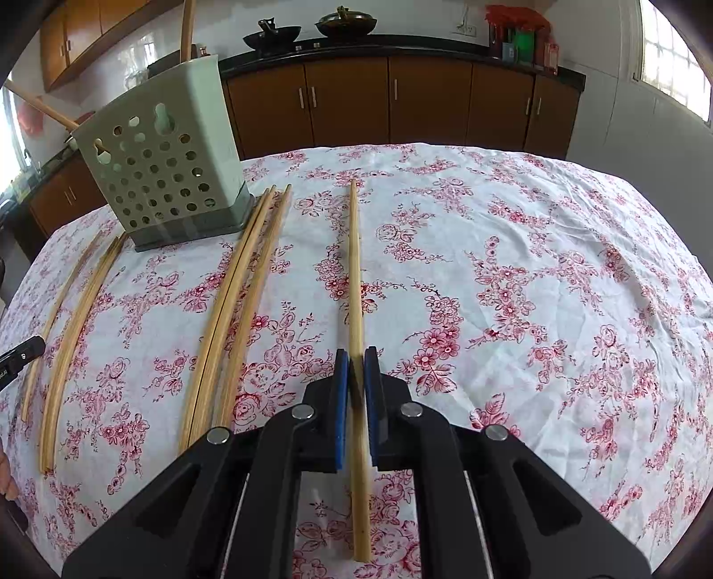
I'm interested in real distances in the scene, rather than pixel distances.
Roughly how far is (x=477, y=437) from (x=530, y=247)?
169 millimetres

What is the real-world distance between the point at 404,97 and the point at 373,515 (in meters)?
1.405

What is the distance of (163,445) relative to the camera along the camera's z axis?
0.099 m

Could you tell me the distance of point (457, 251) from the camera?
0.180 meters

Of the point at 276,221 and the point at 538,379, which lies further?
the point at 276,221

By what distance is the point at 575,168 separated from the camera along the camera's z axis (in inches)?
11.82

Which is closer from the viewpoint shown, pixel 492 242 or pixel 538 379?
pixel 538 379

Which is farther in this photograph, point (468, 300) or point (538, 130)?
point (538, 130)

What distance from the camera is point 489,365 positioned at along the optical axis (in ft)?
0.402

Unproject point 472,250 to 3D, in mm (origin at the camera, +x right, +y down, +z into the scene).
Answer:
(81, -27, 180)

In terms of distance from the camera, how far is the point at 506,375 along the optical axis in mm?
118

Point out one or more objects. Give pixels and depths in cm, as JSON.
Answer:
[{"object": "holder", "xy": [165, 169], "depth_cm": 15.4}]

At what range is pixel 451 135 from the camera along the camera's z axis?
47.19 inches

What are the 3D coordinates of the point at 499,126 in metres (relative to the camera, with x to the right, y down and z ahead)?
(0.764, -0.866, 1.131)

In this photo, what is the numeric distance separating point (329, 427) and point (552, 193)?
1.047ft

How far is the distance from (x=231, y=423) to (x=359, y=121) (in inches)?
53.37

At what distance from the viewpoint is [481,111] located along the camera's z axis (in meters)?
1.076

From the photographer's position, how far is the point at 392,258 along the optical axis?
0.580 ft
